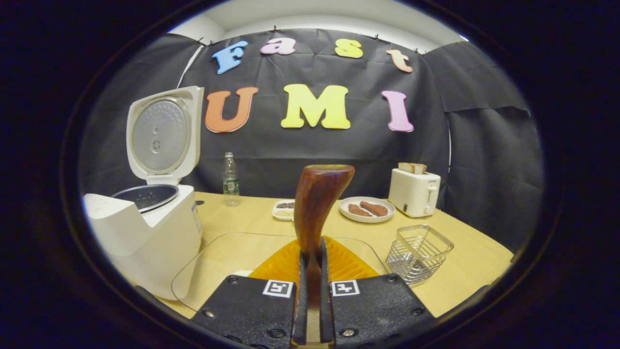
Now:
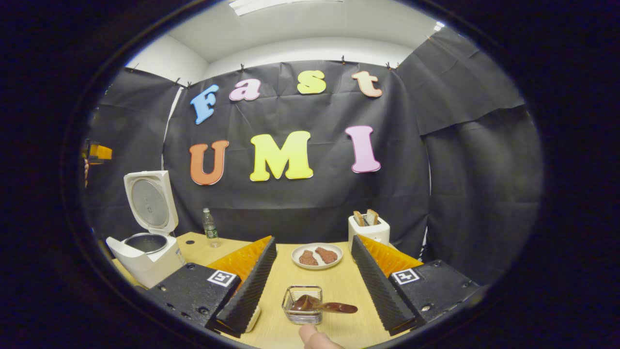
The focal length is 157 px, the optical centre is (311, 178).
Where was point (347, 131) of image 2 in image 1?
[383, 93]
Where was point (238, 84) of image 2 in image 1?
[271, 41]
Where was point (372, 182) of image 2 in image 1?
[403, 144]
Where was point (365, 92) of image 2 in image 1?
[398, 66]
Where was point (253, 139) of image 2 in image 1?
[286, 87]
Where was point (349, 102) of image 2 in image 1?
[384, 71]
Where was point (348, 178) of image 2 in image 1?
[385, 134]
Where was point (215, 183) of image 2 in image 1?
[236, 129]
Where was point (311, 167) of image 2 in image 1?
[349, 119]
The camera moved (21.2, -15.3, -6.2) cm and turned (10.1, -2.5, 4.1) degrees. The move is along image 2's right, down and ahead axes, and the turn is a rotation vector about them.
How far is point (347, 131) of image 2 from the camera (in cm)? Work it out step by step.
Match in image 1: (383, 93)
Lens distortion: too large to triangulate
Depth ≈ 85.4 cm
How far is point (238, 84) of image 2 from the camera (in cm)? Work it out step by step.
Match in image 1: (271, 41)
Lens distortion: too large to triangulate
Depth ≈ 82.8 cm
